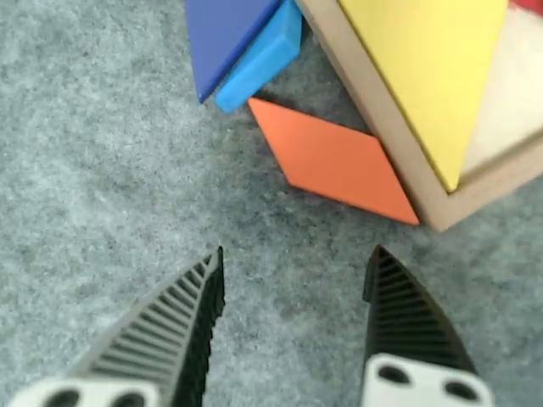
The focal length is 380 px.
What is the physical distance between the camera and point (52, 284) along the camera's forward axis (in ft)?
0.502

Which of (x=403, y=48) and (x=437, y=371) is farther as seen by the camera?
(x=403, y=48)

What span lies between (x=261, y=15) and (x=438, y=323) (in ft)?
0.367

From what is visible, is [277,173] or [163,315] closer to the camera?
[163,315]

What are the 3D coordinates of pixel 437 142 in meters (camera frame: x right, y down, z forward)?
(0.057, -0.021, 0.131)

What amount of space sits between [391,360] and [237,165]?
9.4 cm

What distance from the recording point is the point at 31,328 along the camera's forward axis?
155 mm

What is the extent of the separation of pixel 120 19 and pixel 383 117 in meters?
0.103

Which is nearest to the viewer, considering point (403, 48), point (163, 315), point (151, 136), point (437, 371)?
point (437, 371)

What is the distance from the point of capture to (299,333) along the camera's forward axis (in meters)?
0.149

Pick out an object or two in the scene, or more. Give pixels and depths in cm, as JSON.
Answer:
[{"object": "dark blue triangle", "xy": [225, 35], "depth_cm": 13.5}, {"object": "orange parallelogram", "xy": [335, 162], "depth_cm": 13.7}]

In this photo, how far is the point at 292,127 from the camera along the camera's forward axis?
136 millimetres

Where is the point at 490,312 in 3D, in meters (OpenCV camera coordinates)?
(0.086, 0.042, 0.148)

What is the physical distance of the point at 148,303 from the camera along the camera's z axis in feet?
0.327

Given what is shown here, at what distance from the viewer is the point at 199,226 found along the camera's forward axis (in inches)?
5.88

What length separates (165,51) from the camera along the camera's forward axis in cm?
14.4

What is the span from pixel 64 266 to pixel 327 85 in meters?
0.124

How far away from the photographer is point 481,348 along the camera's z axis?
15.0 centimetres
